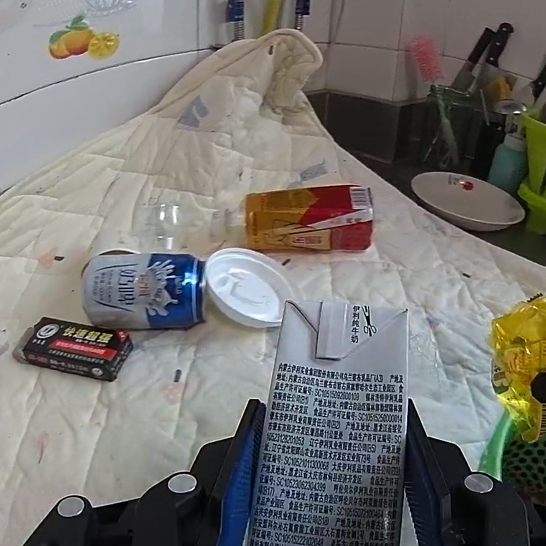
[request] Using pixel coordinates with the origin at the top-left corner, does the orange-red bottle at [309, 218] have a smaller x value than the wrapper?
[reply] Yes
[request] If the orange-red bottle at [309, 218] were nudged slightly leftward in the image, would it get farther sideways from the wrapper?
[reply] Yes
